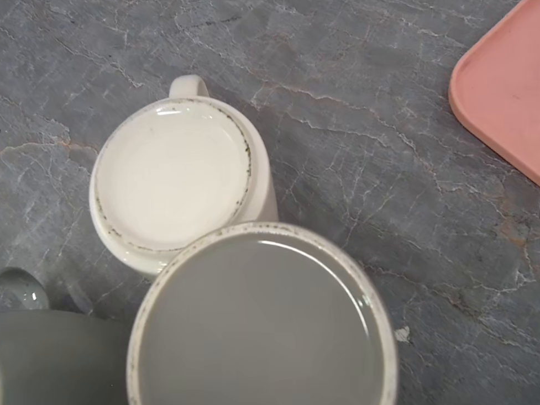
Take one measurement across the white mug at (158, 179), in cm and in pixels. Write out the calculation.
True size ~ 8.0 cm
Opposite edges: (90, 211), (259, 134)
Apparent size = sqrt((259 - 90)**2 + (211 - 134)**2) = 186 px
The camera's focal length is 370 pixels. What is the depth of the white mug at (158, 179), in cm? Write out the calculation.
Depth = focal length * true size / apparent size = 370 * 8.0 / 186 = 15.9 cm
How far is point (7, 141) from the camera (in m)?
0.280
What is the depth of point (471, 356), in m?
0.200
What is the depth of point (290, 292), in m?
0.109
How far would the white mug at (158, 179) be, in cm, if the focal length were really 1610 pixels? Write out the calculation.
Depth = focal length * true size / apparent size = 1610 * 8.0 / 186 = 69.2 cm
